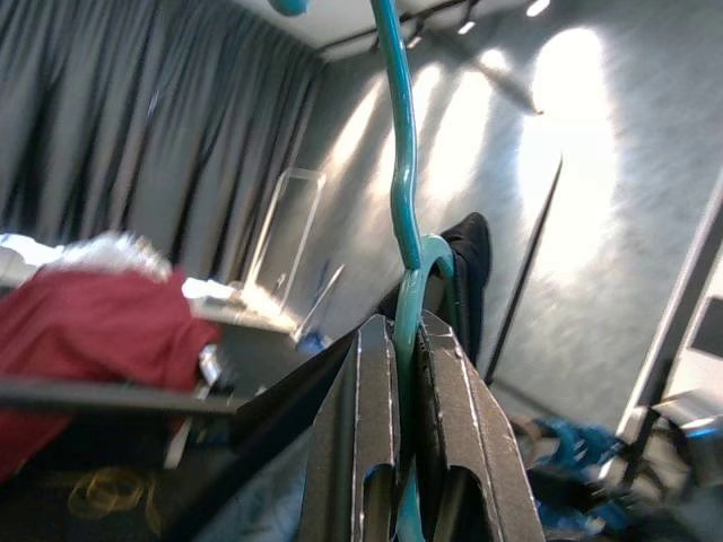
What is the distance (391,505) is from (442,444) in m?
0.011

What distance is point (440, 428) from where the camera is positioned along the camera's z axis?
7.0 cm

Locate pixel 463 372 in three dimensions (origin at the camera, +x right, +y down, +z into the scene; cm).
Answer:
(1.8, 1.8, 8.0)

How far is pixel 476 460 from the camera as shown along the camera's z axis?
0.215 ft

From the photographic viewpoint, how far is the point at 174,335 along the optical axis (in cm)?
122.4

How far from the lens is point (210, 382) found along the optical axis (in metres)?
1.178

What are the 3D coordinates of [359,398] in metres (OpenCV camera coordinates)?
(0.000, 0.021, 0.075)

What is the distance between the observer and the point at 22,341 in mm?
1082

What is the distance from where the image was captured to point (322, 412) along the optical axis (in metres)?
0.077

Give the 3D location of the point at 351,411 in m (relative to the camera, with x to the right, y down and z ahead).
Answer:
(-0.002, 0.022, 0.073)

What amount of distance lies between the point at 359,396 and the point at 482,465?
0.021 metres

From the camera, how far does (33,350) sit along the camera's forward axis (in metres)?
1.051

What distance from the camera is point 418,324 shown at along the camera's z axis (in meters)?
0.091

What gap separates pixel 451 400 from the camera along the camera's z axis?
74 millimetres
